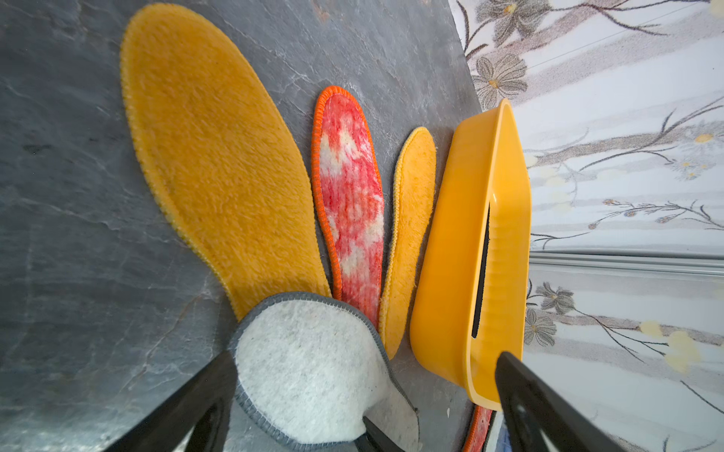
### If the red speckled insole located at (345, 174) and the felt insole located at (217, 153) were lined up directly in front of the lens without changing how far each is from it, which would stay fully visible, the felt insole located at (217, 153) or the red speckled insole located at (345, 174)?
the felt insole

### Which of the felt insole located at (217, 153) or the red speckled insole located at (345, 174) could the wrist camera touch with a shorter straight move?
the felt insole

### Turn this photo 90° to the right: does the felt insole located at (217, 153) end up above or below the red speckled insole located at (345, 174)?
above

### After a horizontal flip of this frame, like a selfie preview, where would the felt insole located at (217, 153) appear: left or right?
right

